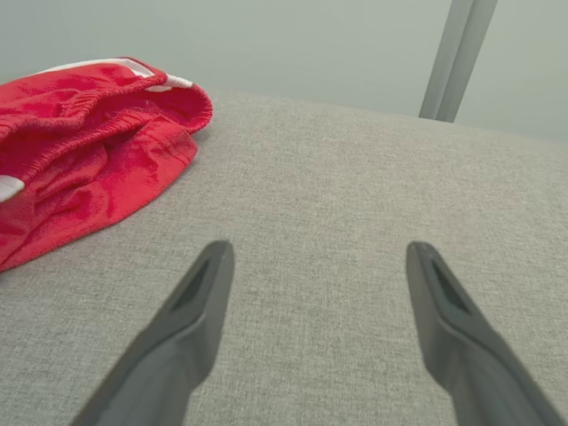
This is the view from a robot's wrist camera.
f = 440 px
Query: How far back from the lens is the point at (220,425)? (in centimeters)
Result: 16.6cm.
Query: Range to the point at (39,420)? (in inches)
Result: 6.4in.
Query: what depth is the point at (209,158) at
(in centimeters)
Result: Somewhere near 30.9cm.
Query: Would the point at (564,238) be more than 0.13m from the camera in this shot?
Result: Yep
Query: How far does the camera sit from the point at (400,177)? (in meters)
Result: It's about 0.315m away.
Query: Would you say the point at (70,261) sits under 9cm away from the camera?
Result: Nope
